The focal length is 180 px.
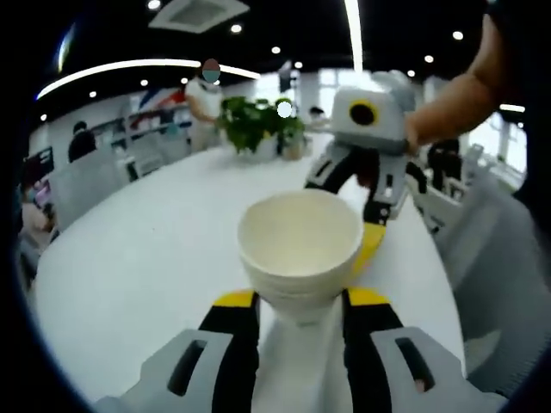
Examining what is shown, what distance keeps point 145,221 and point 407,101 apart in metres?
0.551

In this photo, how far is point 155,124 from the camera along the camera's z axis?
355.6 centimetres

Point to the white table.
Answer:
[138,258]

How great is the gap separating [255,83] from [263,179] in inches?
239.58

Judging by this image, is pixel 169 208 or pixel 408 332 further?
pixel 169 208

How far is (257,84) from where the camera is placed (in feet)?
16.021

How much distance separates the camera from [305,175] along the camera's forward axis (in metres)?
0.594

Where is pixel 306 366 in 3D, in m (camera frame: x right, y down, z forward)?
(0.012, 0.148, 0.129)

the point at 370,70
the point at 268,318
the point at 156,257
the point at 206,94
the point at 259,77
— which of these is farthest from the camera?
the point at 259,77

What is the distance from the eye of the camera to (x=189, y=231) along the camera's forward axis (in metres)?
0.325

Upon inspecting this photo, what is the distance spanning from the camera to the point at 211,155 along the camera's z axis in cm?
99.3

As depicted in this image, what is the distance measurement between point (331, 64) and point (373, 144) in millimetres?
5967

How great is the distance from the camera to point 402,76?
119 millimetres

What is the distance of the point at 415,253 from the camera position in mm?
258

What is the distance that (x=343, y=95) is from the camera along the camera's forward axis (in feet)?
0.456

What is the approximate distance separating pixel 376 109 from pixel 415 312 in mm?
230

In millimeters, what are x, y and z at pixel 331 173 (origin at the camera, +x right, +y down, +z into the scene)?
(36, -38, 175)

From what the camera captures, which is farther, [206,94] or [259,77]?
[259,77]
